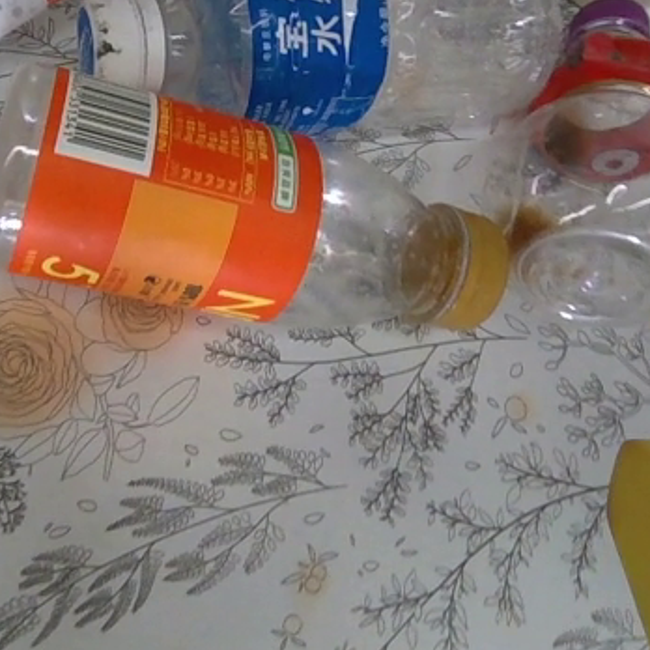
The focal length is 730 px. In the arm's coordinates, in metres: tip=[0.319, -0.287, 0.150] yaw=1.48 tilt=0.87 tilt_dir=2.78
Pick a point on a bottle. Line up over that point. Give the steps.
Bottle: pixel (211, 211)
Going straight down, the gripper lands at: (102, 496)
Offset right in the picture ≈ 0.016 m
Offset up in the picture ≈ 0.067 m
Picture right, in the arm's axes = (cos(yaw), sin(yaw)) = (cos(1.48), sin(1.48)) = (0.091, 0.996)
Picture up, in the arm's axes = (-sin(yaw), cos(yaw)) = (-0.996, 0.091)
Move = offset right × picture right + offset up × picture up = 0.016 × (0.091, 0.996) + 0.067 × (-0.996, 0.091) = (-0.065, 0.022) m
New position = tip + move = (0.319, -0.287) + (-0.065, 0.022) = (0.254, -0.265) m
Length of the move = √((-0.065)² + 0.022²) = 0.069 m
Already lined up (within 0.02 m)? 0.069 ≥ 0.02, so no
